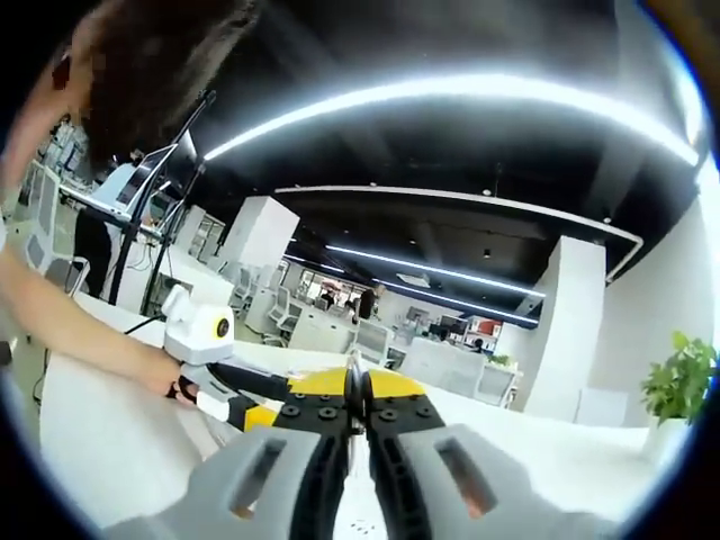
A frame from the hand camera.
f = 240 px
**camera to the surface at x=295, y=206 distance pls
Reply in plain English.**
It's roughly 4.91 m from the lens.

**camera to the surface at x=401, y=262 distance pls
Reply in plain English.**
It's roughly 4.91 m from the lens.

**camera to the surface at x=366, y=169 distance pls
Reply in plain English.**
It's roughly 3.18 m from the lens.

